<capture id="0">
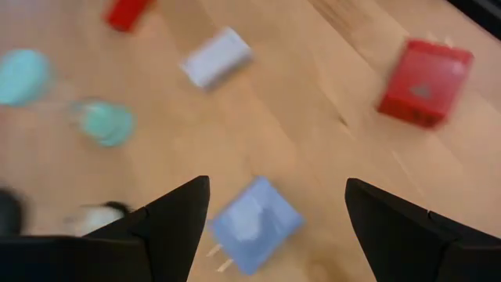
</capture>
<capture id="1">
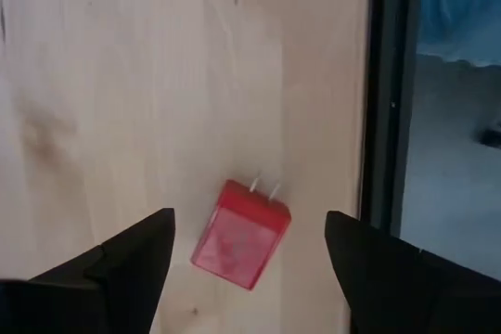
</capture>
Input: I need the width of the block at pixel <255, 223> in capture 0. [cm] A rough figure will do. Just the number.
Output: 6
